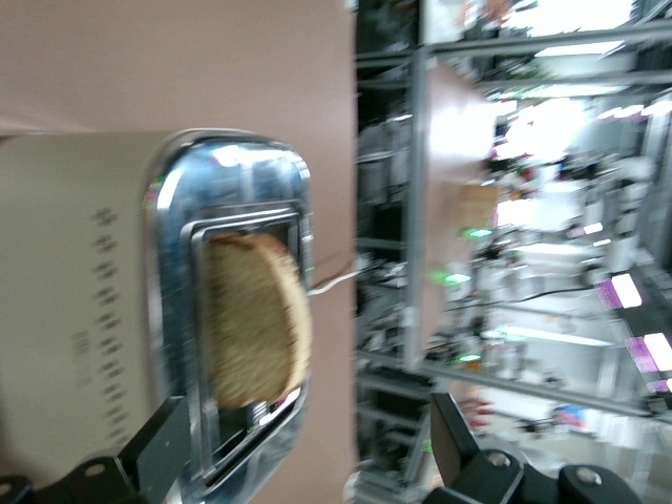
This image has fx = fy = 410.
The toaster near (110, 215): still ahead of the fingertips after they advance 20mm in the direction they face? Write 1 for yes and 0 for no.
1

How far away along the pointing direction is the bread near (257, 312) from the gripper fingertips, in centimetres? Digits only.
6.2

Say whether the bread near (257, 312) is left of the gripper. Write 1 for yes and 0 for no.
1

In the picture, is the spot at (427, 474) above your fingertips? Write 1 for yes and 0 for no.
0

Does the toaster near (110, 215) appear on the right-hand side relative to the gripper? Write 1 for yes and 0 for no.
0

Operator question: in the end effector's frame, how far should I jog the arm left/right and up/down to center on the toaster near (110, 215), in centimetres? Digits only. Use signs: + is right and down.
-9.4, -7.4

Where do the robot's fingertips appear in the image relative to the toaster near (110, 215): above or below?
below

